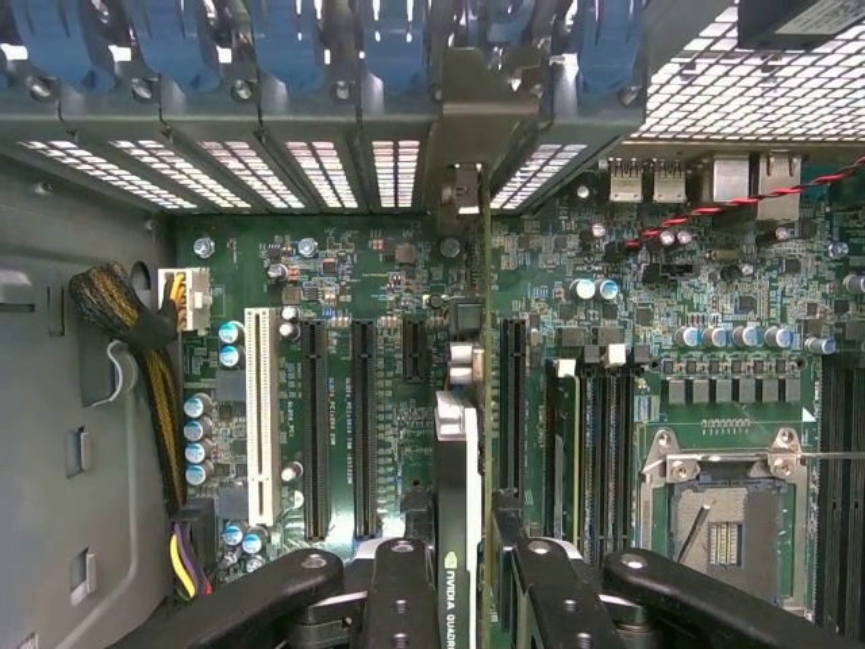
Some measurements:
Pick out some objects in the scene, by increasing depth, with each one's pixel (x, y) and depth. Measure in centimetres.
blue plastic clip: [175, 38]; 9.5 cm
blue plastic clip: [61, 38]; 9.5 cm
blue plastic clip: [287, 45]; 9.7 cm
blue plastic clip: [393, 42]; 9.8 cm
blue plastic clip: [606, 34]; 9.8 cm
black yellow cable bundle: [104, 295]; 14.9 cm
white PCI slot: [262, 419]; 21.0 cm
silver capacitor: [195, 430]; 21.3 cm
black PCIe slot: [314, 333]; 21.8 cm
black PCIe slot: [362, 331]; 21.9 cm
black PCIe slot: [414, 327]; 22.0 cm
black PCIe slot: [512, 375]; 22.1 cm
silver capacitor: [781, 337]; 22.2 cm
silver capacitor: [684, 337]; 22.2 cm
silver capacitor: [712, 337]; 22.2 cm
silver capacitor: [742, 335]; 22.4 cm
silver capacitor: [815, 345]; 22.8 cm
green motherboard: [661, 402]; 22.9 cm
silver capacitor: [854, 284]; 23.0 cm

